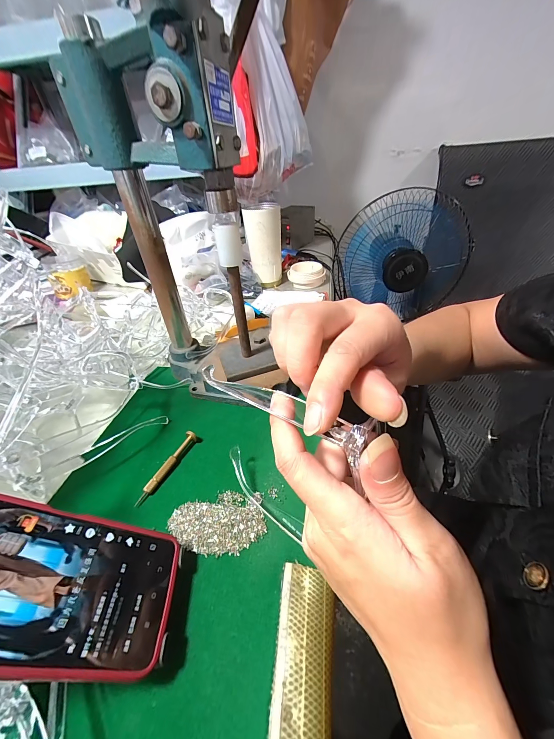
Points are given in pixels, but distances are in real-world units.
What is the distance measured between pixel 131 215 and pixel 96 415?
25.4cm

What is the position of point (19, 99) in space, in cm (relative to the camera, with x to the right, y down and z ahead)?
(-75.2, -78.7, 82.2)

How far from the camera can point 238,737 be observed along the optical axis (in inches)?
6.45

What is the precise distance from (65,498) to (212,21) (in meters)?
0.42

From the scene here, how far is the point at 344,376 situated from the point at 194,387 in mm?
298

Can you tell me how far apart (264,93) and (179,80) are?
0.46m

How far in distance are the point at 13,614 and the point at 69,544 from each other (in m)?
0.04

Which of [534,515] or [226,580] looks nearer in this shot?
[534,515]

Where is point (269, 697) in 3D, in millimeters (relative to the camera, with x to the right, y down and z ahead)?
(-5, 204, 176)

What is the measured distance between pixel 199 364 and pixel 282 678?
0.33m

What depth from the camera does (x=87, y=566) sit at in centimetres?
18.8

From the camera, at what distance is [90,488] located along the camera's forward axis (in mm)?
292

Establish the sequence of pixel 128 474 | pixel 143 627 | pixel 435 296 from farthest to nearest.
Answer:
pixel 435 296, pixel 128 474, pixel 143 627

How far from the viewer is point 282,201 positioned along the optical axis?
113.5cm

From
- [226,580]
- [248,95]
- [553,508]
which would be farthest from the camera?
[248,95]

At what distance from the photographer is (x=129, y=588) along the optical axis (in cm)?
19.3

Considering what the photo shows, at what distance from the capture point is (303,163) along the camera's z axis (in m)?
0.66

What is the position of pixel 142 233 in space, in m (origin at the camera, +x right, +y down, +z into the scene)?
(-0.148, -0.150, 0.312)

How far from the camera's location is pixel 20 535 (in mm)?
179

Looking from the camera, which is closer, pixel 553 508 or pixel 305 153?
pixel 553 508

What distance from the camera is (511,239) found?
94.0cm

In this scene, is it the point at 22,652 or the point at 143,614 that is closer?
the point at 22,652

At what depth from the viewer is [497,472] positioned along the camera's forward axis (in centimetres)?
20.5
